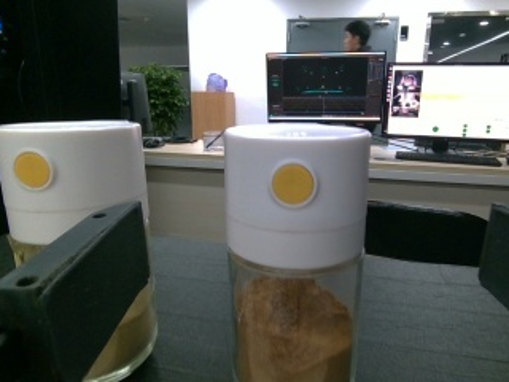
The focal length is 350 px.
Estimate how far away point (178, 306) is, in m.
0.241
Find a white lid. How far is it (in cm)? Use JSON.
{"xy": [296, 163], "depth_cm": 11.5}
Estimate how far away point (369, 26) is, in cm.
416.1
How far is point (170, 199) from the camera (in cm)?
170.1
